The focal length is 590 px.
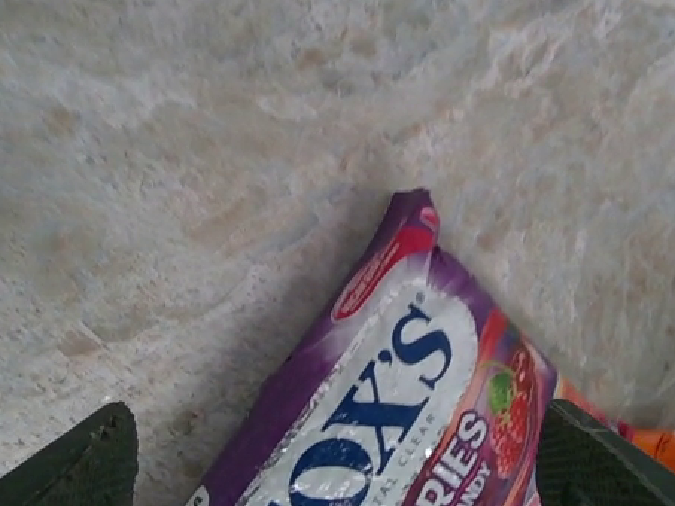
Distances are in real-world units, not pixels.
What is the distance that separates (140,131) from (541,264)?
153mm

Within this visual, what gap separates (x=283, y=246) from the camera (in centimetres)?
15.8

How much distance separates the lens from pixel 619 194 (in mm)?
241

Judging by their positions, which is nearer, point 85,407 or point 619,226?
point 85,407

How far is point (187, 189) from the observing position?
0.141 metres

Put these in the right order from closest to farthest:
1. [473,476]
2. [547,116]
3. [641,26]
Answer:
[473,476] → [547,116] → [641,26]

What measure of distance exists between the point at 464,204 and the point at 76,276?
0.120 metres

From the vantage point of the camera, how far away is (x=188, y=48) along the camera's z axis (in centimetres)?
13.6

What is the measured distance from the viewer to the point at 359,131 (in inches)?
6.55

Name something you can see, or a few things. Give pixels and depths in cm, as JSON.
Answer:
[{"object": "packet", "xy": [376, 454], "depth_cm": 14.2}]

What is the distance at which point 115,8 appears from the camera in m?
0.126

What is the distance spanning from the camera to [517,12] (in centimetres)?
19.4

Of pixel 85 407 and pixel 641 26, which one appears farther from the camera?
pixel 641 26

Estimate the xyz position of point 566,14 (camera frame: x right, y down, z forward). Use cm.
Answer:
(8.3, -8.6, 20.8)

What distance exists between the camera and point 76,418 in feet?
0.442

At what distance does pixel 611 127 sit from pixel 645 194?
0.040 meters

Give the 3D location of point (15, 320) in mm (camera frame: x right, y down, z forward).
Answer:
(-69, 15, 125)
